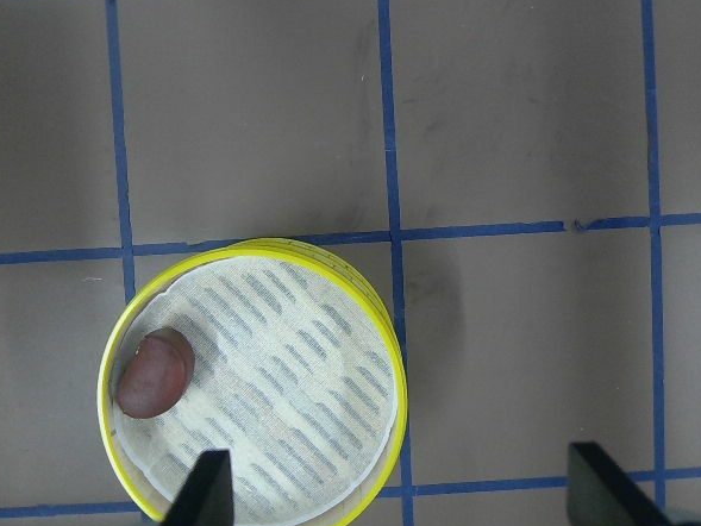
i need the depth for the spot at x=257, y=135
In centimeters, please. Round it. 50 centimeters, roughly.
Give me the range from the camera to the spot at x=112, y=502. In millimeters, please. It's roughly 525 millimeters from the lens.
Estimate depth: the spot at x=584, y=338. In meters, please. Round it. That's 0.51 meters.
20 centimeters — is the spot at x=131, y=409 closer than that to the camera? no
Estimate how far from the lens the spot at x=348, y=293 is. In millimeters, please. The camera is 383 millimeters from the spot at x=348, y=293.
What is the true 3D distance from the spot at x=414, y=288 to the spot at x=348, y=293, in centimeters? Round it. Roughly 14 centimeters in a straight line.
